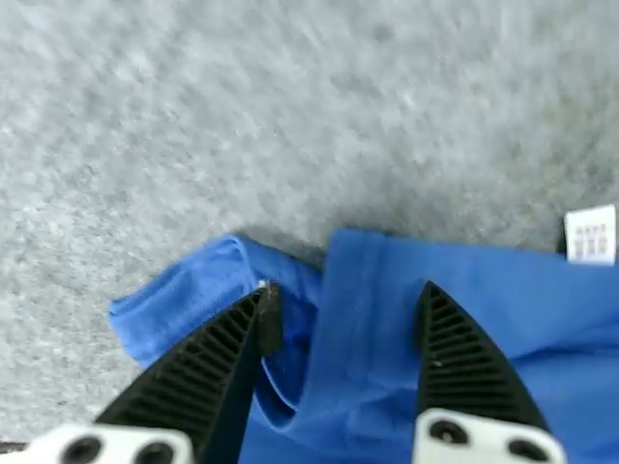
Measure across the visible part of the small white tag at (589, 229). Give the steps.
Physical span ~ 1.7 cm
Edge pixels: (589, 209), (591, 263)
Span in pixels = sqrt((591 - 589)**2 + (263 - 209)**2) = 54 px
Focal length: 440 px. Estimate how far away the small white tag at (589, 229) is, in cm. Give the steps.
Distance from the camera = focal length * physical span / span in pixels = 440 * 1.7 / 54 = 13.9 cm
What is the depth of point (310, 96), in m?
0.121
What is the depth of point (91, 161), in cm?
13.5
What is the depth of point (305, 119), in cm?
12.4
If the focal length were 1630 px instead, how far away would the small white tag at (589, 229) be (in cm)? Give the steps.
Distance from the camera = focal length * physical span / span in pixels = 1630 * 1.7 / 54 = 51.3 cm
